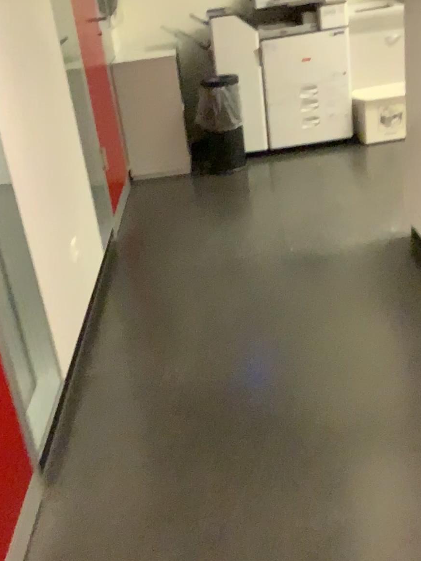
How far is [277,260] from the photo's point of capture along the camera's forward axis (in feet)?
12.2

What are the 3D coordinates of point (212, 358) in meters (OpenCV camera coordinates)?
(0.01, 0.30, 2.90)

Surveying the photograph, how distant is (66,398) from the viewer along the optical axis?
8.73 ft

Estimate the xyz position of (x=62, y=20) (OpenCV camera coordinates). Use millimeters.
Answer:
(-740, -1299, 3925)

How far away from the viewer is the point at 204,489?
219 cm

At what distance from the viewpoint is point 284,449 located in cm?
232

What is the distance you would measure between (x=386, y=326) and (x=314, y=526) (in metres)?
1.16

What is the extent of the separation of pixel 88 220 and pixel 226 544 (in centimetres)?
205

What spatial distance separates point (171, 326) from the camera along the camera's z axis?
3197 millimetres

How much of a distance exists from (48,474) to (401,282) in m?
1.75

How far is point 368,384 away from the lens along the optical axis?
260 centimetres

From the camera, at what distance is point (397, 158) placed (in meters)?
4.98

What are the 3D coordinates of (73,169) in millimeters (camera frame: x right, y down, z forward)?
(-610, -492, 3456)

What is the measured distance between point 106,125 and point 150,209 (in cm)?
58

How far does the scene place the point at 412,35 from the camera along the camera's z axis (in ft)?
10.3

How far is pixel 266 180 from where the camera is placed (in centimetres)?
499

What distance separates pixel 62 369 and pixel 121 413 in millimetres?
266
